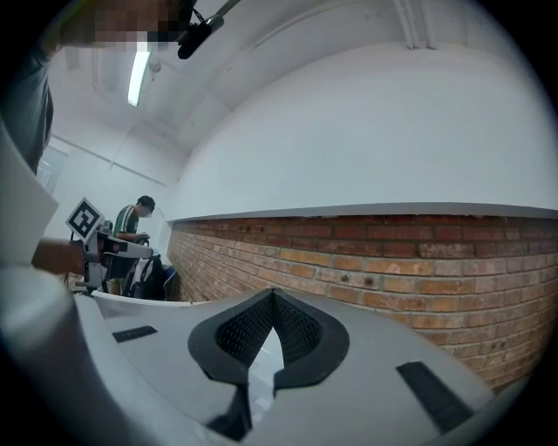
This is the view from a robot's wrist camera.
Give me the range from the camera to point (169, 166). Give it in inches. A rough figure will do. Roughly 89 inches.
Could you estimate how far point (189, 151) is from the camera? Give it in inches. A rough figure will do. Roughly 101 inches.
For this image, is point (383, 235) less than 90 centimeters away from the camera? Yes.
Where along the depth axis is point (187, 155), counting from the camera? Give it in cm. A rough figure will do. Roughly 255 centimeters.
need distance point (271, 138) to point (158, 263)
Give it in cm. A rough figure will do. Roughly 183 centimeters.
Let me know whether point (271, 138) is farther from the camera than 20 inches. Yes.
